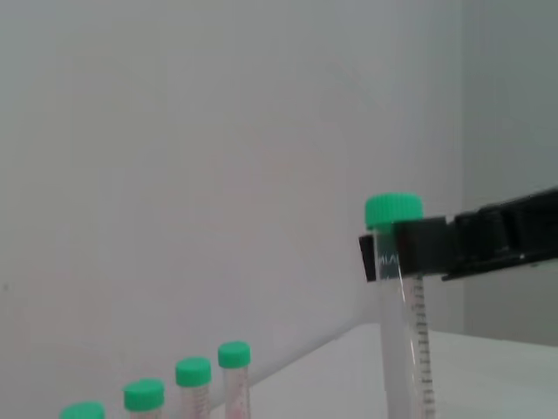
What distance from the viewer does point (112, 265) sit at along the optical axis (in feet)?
1.41

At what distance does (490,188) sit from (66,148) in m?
0.81

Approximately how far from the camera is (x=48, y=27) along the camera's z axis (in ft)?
1.28

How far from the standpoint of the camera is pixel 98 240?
419 millimetres

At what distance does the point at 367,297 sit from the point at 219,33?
42.3cm

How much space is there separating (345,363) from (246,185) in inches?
9.21

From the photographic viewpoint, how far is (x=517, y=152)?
959 millimetres

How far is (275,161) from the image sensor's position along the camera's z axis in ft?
1.95

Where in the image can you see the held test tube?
(402, 332)

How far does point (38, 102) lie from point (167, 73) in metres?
0.13

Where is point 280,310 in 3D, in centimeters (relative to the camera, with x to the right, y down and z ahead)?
(0.8, 11.1, 60.0)

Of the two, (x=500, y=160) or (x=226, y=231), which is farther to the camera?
(x=500, y=160)

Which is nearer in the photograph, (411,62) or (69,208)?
(69,208)

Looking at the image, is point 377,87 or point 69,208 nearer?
point 69,208

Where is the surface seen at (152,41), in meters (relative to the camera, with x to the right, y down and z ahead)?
(-0.105, -0.147, 0.462)

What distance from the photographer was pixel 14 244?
0.37 metres

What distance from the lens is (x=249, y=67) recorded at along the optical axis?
1.843 feet

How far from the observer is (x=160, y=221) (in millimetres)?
467
